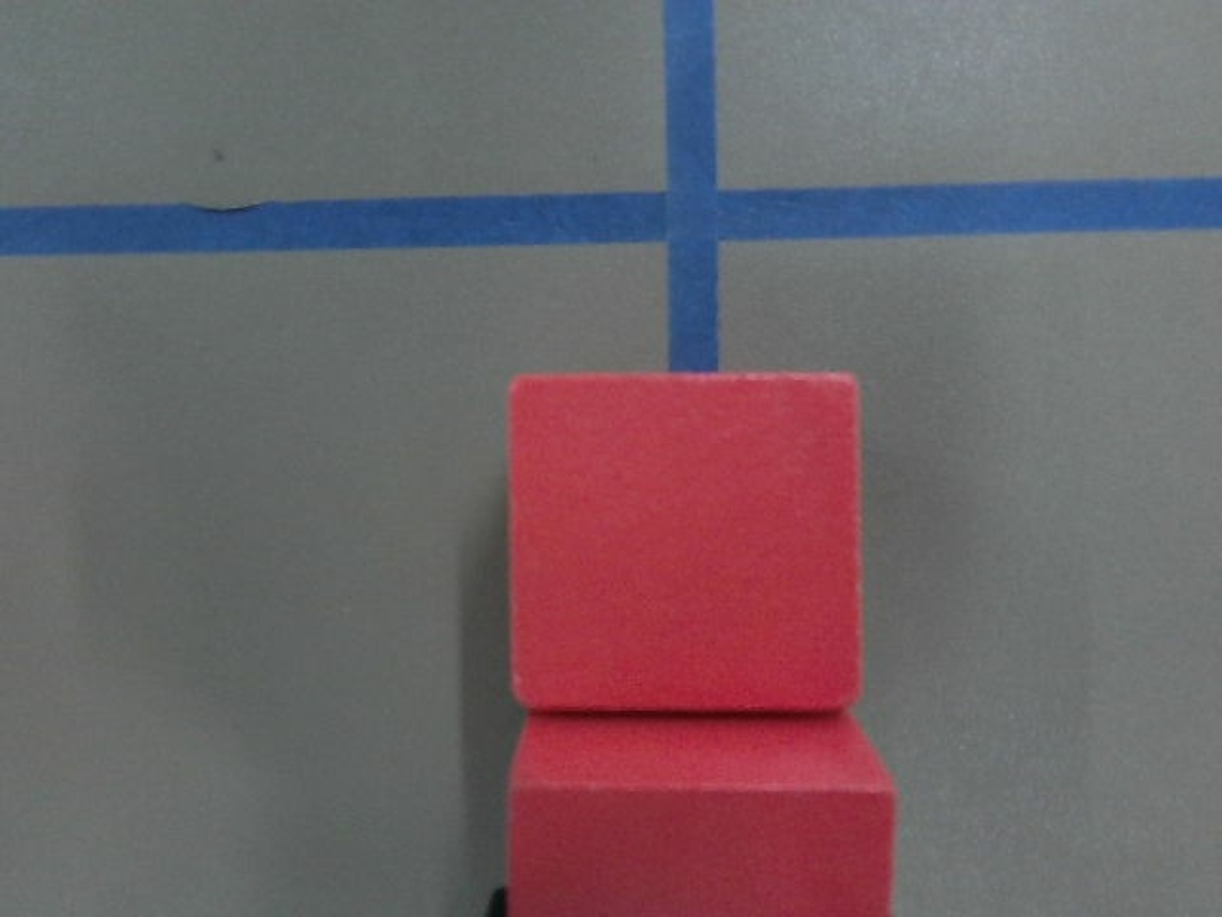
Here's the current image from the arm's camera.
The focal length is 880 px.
Before I do anything, I need to know how wide the block located at [684, 516] is. Measure in centimetres. Leave out the unit. Answer: 5.1
distance camera the block located at [684, 516]
Measure in centimetres. Leave out the unit. Answer: 13.0
